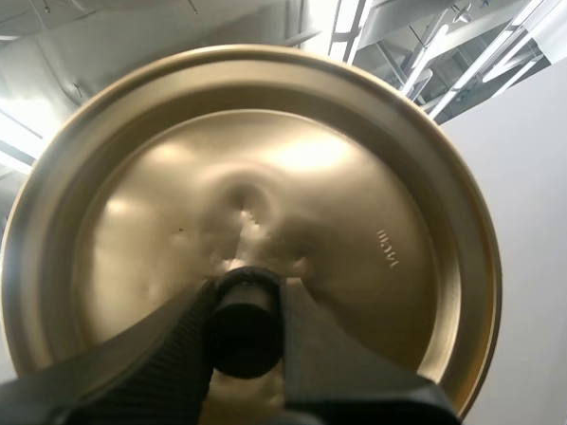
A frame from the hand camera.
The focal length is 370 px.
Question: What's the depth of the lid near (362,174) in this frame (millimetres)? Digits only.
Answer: 151

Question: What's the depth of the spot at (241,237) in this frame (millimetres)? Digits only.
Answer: 152

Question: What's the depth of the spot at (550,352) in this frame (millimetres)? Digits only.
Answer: 567

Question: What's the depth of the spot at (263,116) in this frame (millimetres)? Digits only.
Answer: 153

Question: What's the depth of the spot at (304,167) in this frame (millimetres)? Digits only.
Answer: 151

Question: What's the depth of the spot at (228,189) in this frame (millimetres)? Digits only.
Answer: 150

